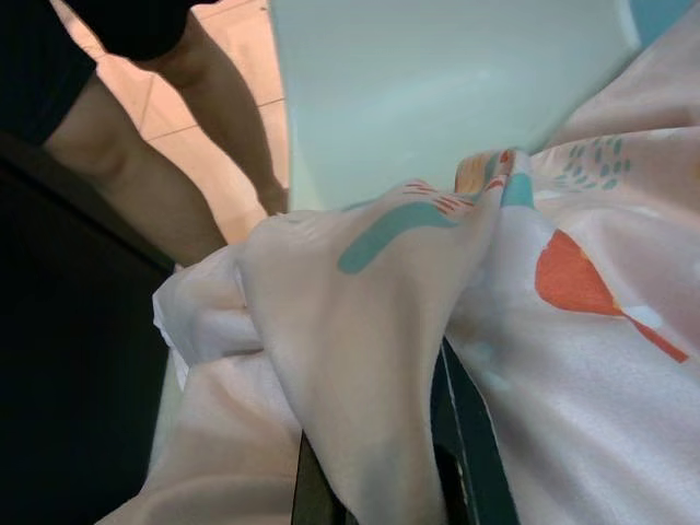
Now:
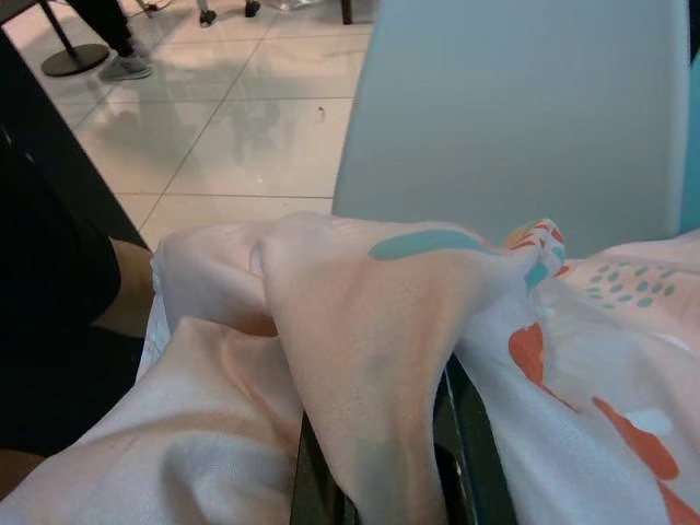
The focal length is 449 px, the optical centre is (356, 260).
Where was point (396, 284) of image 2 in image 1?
moved
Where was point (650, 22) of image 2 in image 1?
out of view
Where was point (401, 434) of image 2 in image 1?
moved
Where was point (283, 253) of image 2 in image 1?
moved
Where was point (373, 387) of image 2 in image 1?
moved
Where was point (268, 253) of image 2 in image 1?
moved
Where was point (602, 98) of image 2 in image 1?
out of view
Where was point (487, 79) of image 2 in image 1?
out of view
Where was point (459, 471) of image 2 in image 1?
on the gripper
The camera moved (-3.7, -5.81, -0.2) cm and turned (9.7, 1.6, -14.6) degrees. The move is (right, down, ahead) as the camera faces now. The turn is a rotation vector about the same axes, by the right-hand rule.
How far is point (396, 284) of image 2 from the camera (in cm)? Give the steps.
Same point in image 1: it moved, so can't triangulate
Depth by eye ~ 7.8 cm
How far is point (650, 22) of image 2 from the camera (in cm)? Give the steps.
Same point in image 1: out of view, so can't triangulate
Depth by eye ~ 37.7 cm
